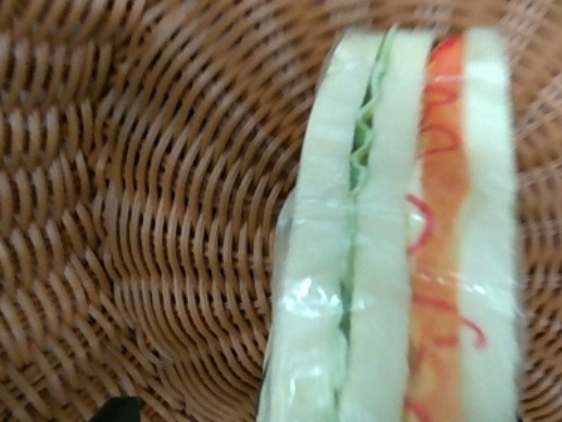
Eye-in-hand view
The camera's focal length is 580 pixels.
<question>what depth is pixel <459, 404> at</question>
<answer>108mm</answer>
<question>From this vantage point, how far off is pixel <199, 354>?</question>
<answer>214mm</answer>
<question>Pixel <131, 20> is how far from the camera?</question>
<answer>185mm</answer>
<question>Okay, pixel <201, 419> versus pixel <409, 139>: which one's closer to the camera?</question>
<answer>pixel <409, 139></answer>
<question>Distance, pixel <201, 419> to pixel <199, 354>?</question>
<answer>27mm</answer>
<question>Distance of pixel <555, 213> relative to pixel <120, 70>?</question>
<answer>147mm</answer>
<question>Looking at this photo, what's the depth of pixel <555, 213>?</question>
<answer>178mm</answer>
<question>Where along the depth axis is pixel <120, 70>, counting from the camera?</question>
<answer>193mm</answer>
